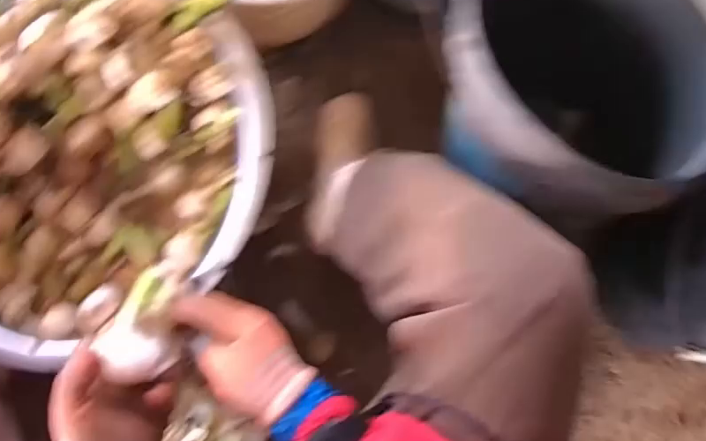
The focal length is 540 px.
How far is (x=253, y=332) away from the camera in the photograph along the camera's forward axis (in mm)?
420

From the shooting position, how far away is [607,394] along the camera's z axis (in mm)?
733

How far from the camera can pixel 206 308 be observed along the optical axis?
0.423 meters

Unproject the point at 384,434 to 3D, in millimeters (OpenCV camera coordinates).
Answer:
(28, 168, 399)

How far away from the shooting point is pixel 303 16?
30.24 inches

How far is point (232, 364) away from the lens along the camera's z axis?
1.341 ft

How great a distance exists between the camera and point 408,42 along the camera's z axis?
2.843 feet

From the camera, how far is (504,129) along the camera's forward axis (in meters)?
0.478

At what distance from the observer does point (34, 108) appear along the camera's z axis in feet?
1.892

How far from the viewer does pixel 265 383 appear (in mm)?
410
